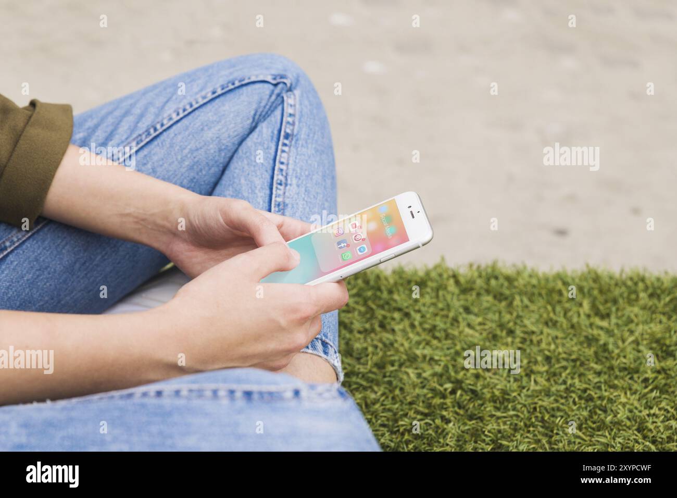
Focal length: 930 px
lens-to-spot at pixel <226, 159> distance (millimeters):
653
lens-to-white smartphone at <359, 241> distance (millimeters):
613
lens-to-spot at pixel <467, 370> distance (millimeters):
793
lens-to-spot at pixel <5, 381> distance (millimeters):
491
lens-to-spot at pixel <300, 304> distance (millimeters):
548
